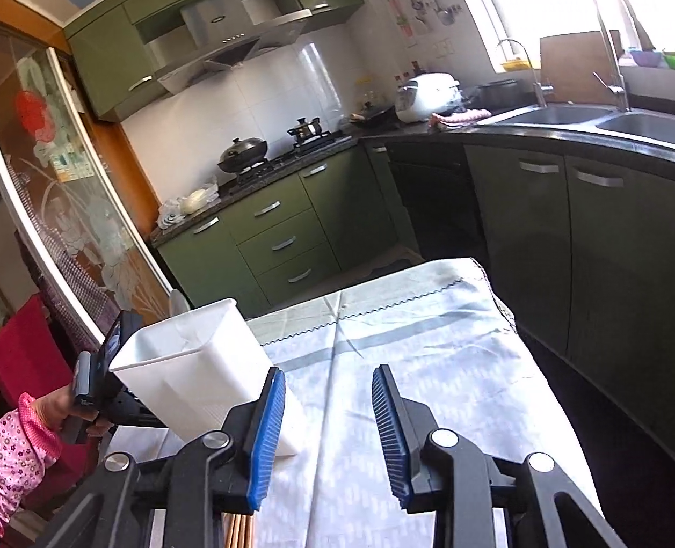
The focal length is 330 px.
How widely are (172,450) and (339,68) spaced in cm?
240.5

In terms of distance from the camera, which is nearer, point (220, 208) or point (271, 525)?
point (271, 525)

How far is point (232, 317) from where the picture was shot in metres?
0.255

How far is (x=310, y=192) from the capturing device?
5.755ft

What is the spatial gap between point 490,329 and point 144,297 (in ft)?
4.667

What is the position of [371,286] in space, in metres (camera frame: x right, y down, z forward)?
(0.052, 0.019, 0.500)

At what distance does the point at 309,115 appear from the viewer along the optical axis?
2.099 metres

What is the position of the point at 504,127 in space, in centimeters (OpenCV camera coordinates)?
(47.6, -42.4, 79.2)

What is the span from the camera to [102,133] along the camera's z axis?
147.8 centimetres

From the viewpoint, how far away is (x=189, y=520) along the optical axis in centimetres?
4.5

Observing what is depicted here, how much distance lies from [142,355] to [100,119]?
1915mm

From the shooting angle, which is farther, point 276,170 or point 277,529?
point 276,170

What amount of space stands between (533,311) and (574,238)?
0.385 meters

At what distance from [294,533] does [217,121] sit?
2.259 m

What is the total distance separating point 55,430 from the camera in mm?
287

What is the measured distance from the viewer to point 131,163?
1.772 meters

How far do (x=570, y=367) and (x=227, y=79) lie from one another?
7.875 ft

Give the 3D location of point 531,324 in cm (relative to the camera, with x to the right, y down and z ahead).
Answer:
(68.7, 16.5, 101.3)

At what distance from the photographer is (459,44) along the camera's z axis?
1271mm

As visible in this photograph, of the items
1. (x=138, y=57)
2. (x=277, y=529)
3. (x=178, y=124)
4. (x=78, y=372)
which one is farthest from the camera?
(x=178, y=124)

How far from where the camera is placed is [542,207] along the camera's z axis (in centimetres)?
73.5

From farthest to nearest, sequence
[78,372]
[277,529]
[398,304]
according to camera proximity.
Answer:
[398,304] > [78,372] > [277,529]

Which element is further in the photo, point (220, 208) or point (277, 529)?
point (220, 208)
